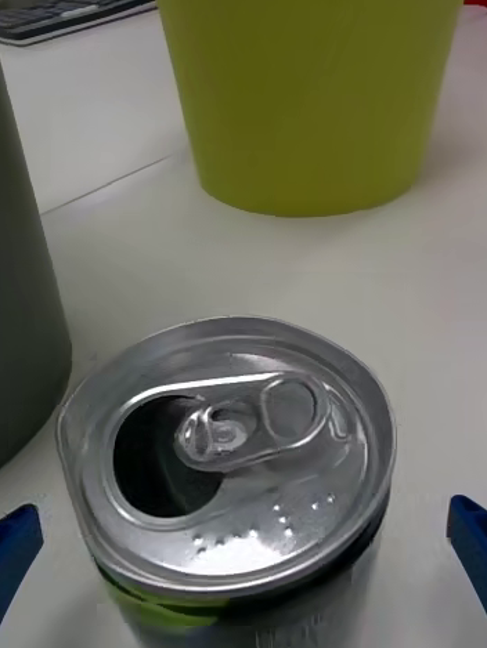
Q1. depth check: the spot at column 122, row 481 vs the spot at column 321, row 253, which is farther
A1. The farther one is the spot at column 321, row 253.

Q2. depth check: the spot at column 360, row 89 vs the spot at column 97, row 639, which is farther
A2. The farther one is the spot at column 360, row 89.

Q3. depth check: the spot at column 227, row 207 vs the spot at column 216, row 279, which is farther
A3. The farther one is the spot at column 227, row 207.

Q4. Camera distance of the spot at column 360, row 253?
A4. Depth: 303 millimeters.

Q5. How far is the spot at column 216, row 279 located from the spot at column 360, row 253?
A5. Looks like 81 millimeters.

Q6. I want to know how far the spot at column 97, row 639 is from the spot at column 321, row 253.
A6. About 220 millimeters, straight-line.

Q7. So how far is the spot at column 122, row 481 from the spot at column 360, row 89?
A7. Just about 268 millimeters.

